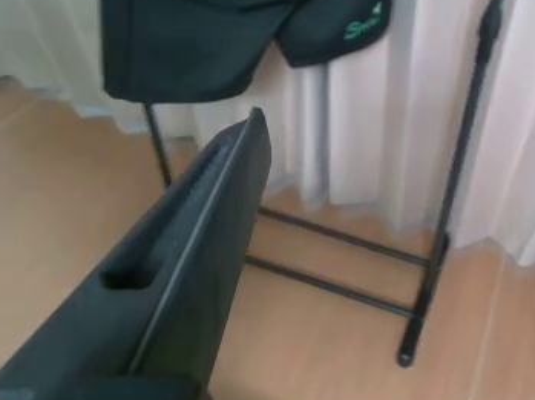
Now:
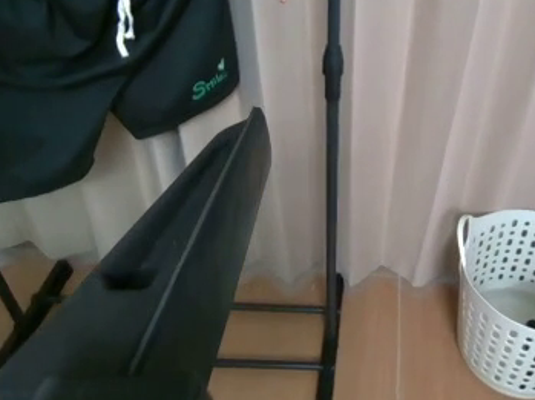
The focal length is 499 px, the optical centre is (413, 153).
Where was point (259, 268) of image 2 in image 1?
[374, 208]
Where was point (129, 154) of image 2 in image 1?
[283, 80]
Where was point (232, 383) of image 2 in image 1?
[330, 307]
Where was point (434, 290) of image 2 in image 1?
out of view
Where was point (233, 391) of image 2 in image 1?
[329, 315]
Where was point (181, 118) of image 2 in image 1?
[333, 54]
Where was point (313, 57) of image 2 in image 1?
[470, 14]
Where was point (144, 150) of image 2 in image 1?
[296, 79]
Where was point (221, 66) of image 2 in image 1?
[376, 10]
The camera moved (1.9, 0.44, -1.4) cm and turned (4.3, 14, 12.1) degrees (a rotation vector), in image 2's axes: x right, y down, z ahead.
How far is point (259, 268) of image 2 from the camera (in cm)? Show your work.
Same point in image 1: (374, 208)
Lens distortion: small
Corrected for the turn = (374, 208) rotated by (-4.3, -14, -12.1) degrees = (264, 271)
Shift in x = 264 - 259 = 5 px, too small to triangulate
Depth by eye ~ 143.0 cm
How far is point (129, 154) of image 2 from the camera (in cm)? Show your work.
Same point in image 1: (283, 80)
Lens distortion: small
Corrected for the turn = (283, 80) rotated by (-4.3, -14, -12.1) degrees = (133, 158)
Shift in x = 133 - 129 = 4 px, too small to triangulate
Depth by eye ~ 119.8 cm
